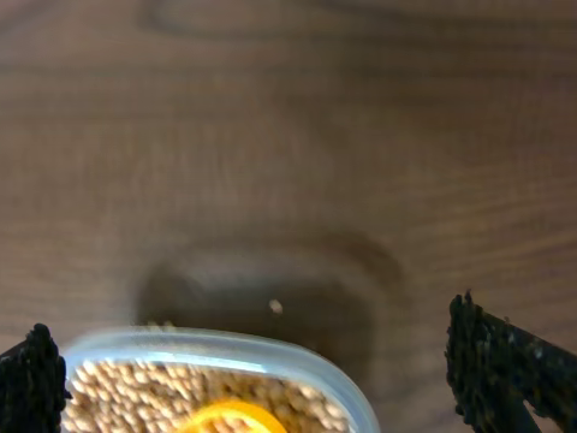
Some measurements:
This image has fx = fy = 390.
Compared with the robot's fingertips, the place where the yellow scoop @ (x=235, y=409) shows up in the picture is lower.
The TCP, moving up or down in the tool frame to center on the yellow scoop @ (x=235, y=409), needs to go 8.7 cm down.
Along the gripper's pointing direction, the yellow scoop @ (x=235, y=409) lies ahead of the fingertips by 5.5 cm.
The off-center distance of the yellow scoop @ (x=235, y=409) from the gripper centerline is 0.3 cm to the left.
